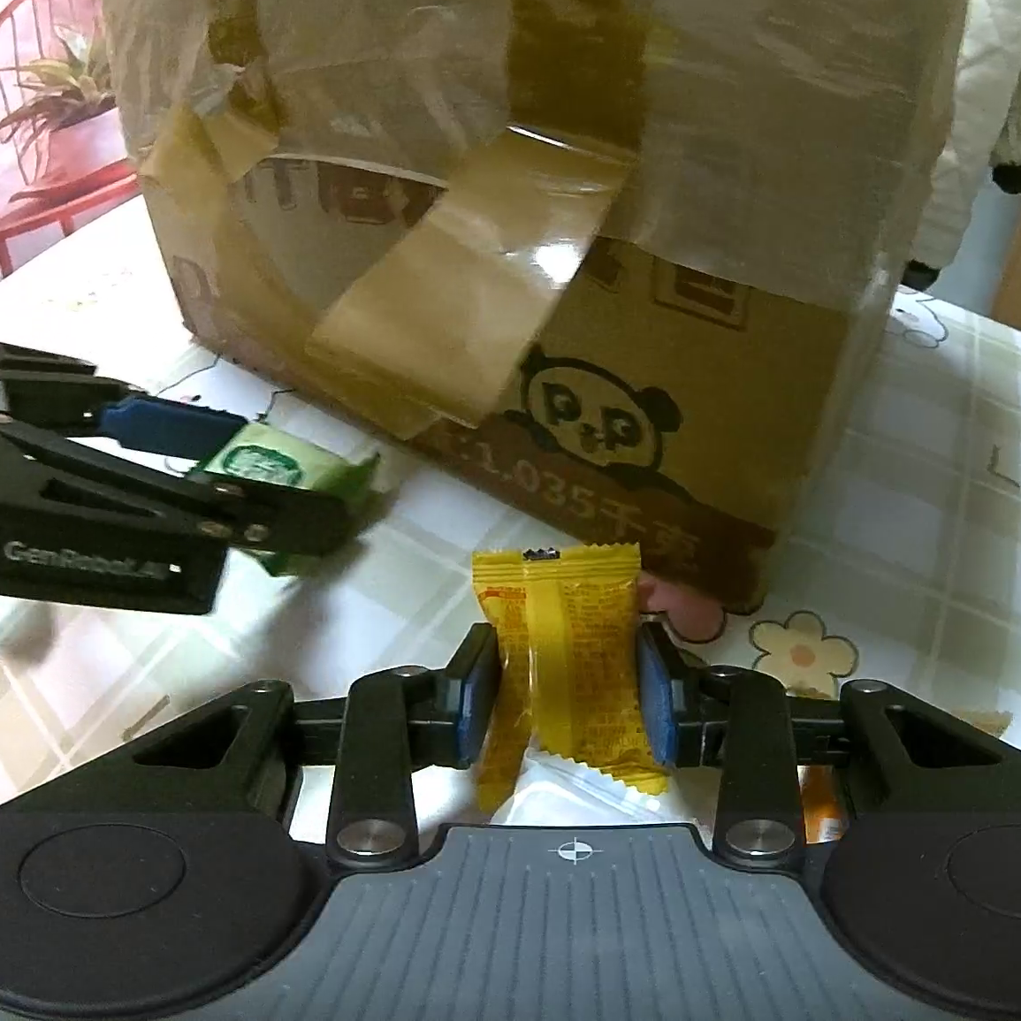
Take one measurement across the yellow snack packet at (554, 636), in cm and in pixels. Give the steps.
Physical size ≈ 4.5 cm
Opposite edges: (545, 550), (567, 759)
Size in pixels = sqrt((567 - 545)^2 + (759 - 550)^2) = 210 px
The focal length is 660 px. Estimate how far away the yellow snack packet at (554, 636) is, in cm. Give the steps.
Distance = focal length * physical size / size in pixels = 660 * 4.5 / 210 = 14.1 cm
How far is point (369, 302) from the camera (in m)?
0.10
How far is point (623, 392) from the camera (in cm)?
15.0
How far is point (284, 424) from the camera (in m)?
0.23
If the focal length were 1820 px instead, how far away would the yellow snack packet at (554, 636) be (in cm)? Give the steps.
Distance = focal length * physical size / size in pixels = 1820 * 4.5 / 210 = 39.0 cm
